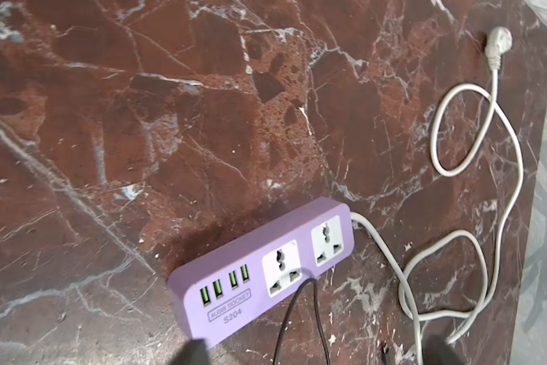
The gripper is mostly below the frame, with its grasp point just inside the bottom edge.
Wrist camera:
What's the approach distance from the fingertips to the power strip seen at (246,276)? Give it in centimeters. Answer in JSON. -> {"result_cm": 13.6}
How far sideways must you move the gripper to be aligned with the power strip seen at (246,276)? Give it in centimeters. Answer in JSON. Count right as positive. -> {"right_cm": -5.0}
